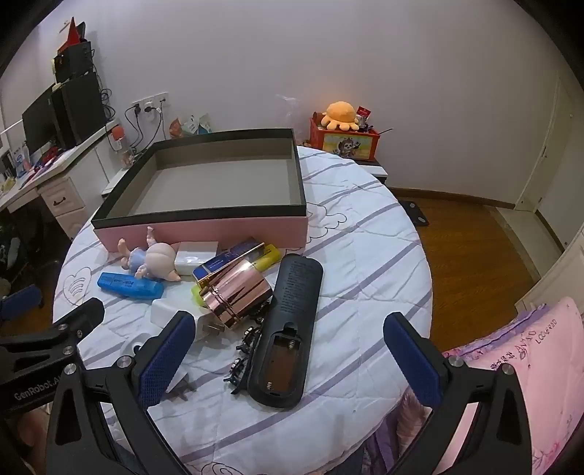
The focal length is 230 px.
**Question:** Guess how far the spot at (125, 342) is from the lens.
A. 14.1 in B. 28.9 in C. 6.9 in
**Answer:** C. 6.9 in

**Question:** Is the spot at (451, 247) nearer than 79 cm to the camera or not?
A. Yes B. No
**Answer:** B. No

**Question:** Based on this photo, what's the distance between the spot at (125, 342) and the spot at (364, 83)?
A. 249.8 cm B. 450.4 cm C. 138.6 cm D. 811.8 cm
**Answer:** C. 138.6 cm

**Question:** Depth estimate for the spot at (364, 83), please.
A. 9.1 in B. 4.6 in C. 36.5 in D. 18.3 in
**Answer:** C. 36.5 in

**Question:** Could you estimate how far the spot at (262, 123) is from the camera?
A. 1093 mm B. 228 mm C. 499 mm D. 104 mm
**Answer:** A. 1093 mm

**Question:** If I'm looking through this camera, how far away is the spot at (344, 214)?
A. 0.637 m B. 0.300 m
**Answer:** B. 0.300 m

